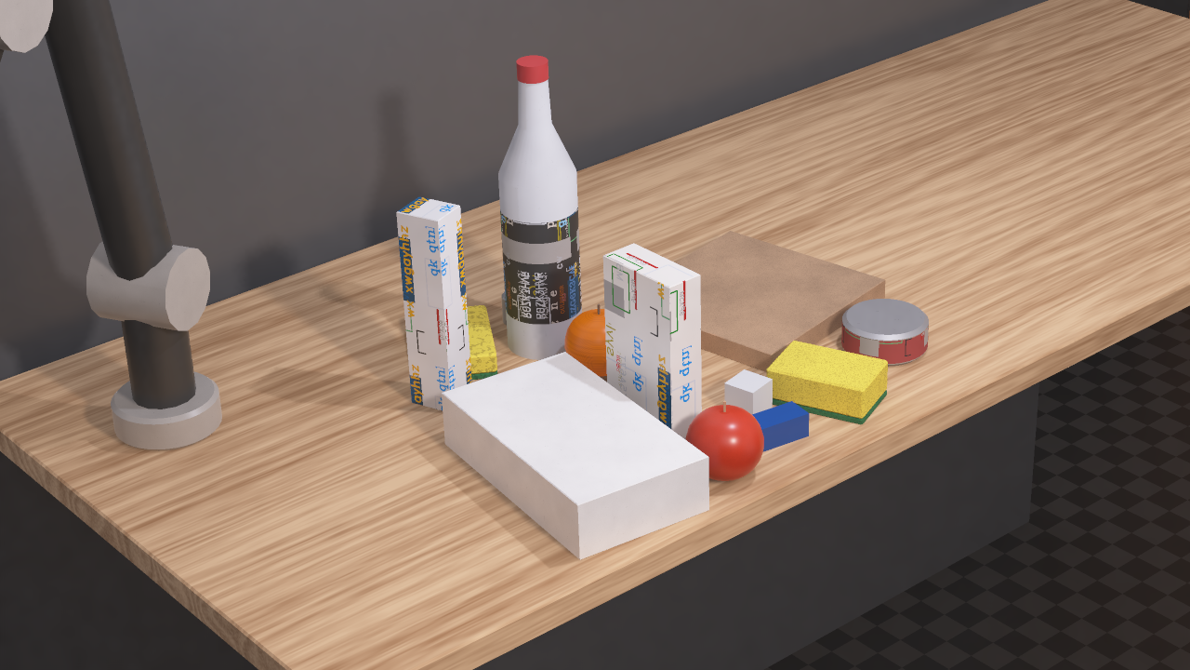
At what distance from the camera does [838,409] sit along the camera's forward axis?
6.745ft

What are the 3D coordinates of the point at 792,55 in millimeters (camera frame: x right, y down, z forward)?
(253, -358, 2811)

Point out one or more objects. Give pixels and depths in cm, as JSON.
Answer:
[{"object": "box", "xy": [434, 299], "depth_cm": 204.1}]

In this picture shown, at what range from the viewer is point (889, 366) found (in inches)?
84.58

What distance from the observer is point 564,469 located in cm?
189.2

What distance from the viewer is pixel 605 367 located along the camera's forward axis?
2.12m

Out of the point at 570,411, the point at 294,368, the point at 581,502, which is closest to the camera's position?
the point at 581,502

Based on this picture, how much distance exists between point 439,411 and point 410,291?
12.5 cm

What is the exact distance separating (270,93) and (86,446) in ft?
1.50

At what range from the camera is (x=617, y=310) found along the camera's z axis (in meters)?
2.01

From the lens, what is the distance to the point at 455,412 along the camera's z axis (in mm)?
2003

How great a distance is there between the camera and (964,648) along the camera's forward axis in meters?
3.27

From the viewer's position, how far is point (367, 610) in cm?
181.2

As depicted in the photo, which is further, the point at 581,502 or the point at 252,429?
the point at 252,429

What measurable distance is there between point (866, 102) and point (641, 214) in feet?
1.39

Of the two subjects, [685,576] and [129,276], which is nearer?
[129,276]

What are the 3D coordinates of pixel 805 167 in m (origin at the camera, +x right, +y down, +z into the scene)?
(0.247, -0.196, 2.575)

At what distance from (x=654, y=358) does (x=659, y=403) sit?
4.5 cm
